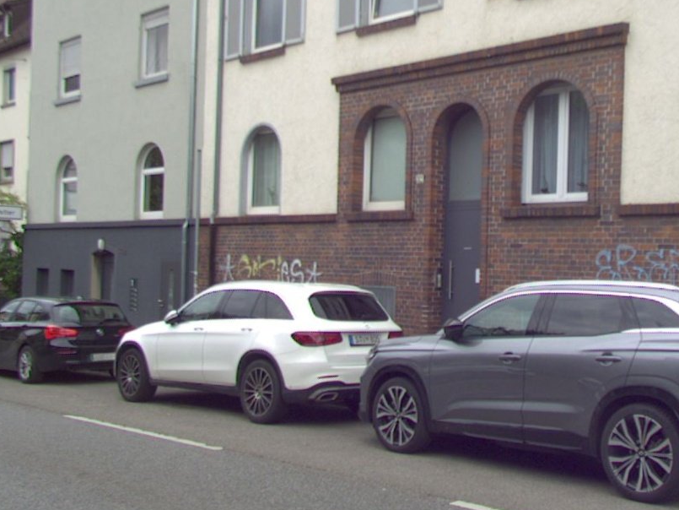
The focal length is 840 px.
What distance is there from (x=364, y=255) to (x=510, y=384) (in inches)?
311

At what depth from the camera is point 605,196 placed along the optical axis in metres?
11.0

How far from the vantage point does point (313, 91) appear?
15.9 metres

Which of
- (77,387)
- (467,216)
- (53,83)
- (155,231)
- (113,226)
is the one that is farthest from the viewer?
(53,83)

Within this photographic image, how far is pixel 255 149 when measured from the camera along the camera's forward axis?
1774 centimetres

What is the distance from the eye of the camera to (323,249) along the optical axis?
50.7 ft

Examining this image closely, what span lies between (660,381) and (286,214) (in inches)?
440

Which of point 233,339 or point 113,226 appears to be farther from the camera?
point 113,226

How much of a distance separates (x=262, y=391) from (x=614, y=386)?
490 centimetres

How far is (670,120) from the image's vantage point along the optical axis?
10387 mm

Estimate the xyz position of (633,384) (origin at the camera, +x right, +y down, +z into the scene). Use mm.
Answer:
(2114, 906, 5832)

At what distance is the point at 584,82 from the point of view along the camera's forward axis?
1127 centimetres

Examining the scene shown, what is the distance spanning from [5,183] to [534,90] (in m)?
27.4

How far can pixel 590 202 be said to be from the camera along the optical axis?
36.5 ft

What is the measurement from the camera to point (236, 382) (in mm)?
10184

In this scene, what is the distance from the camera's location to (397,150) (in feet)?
47.6

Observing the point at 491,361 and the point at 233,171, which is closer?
the point at 491,361

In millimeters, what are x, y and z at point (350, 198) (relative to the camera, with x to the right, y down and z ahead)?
(218, -958, 14796)

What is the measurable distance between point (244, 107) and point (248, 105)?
22cm

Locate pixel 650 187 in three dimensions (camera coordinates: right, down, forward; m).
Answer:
(4.07, -0.87, 10.58)

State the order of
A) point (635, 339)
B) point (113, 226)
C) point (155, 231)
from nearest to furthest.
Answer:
point (635, 339)
point (155, 231)
point (113, 226)

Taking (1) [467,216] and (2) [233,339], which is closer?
(2) [233,339]

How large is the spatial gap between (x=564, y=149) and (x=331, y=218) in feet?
15.6
